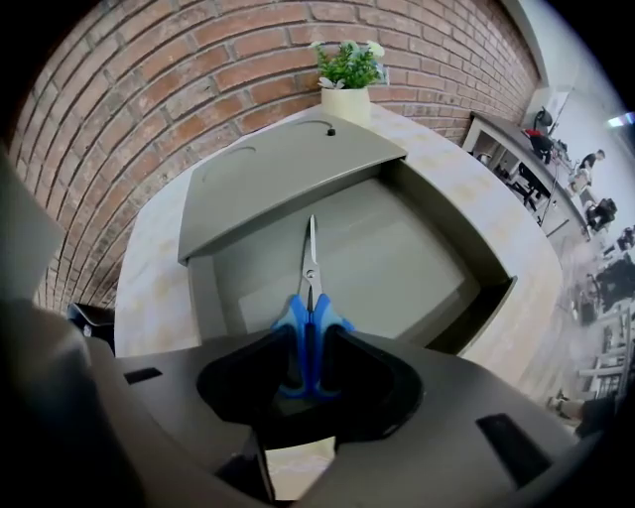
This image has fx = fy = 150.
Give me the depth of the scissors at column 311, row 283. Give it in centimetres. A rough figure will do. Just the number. 13
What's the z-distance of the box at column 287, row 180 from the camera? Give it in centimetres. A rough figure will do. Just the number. 12
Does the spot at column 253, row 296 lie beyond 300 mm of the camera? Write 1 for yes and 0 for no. 0
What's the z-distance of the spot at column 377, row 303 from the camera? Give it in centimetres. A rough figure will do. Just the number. 11
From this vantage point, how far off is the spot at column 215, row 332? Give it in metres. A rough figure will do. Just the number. 0.10
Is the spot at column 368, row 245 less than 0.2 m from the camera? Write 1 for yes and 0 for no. 1
